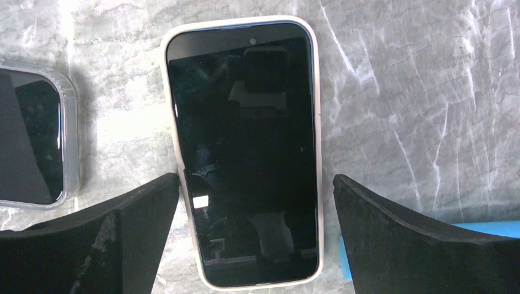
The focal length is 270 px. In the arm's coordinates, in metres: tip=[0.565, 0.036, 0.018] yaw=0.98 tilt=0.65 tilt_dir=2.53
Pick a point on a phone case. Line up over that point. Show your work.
Phone case: at (275, 18)
Where the gripper would land: (254, 179)
Gap right in the picture ≈ 0.011 m
Gap up in the picture ≈ 0.082 m
Picture right, in the arm's axes = (cos(yaw), sin(yaw)) = (cos(0.98), sin(0.98)) = (0.557, 0.830)
Picture up, in the arm's axes = (-sin(yaw), cos(yaw)) = (-0.830, 0.557)
Move = gap right * picture right + gap up * picture up = 0.011 * (0.557, 0.830) + 0.082 * (-0.830, 0.557) = (-0.062, 0.055) m
Target = tip + move = (0.565, 0.036) + (-0.062, 0.055) = (0.503, 0.091) m
Length of the move = sqrt((-0.062)^2 + 0.055^2) = 0.083 m
Lined up before the move (within 0.02 m)? 0.083 >= 0.02, so no
